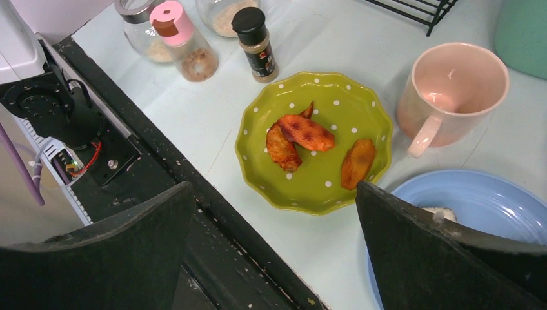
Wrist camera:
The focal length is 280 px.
Q: Say the gripper slides left. Does it end up farther from the jar at pixel <217, 14>? Answer yes or no.
A: No
Q: Someone wants to drag the jar at pixel <217, 14> to the blue plate at pixel <496, 208>. Do they drag it right or left in the picture?
A: Right
Q: Judging by the image, which way, down or up, should the jar at pixel <217, 14> go to reach the blue plate at pixel <496, 208>?
A: Down
Q: To place the jar at pixel <217, 14> at the green plate at pixel <306, 190>, would a person move it down or up in the picture?
A: Down
Q: For the blue plate at pixel <496, 208> to reach the jar at pixel <217, 14>, which depth direction relative to the camera is needed: farther or closer?
A: Farther
